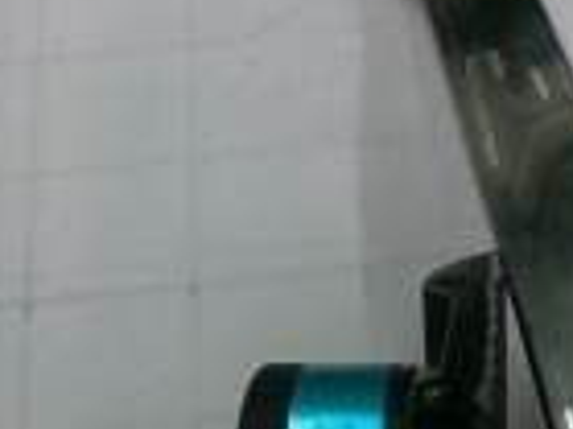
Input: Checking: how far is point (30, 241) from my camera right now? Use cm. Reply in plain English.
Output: That's 14.3 centimeters.
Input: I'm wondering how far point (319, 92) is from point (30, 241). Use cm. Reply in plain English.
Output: That's roughly 4.7 centimeters.
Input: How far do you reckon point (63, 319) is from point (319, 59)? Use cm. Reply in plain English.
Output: roughly 5.3 centimeters
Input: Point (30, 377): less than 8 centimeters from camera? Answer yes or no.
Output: no
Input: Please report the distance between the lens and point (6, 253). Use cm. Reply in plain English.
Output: Estimated at 14.3 centimeters.
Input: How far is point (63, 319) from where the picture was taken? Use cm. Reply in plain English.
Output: That's 13.7 centimeters.
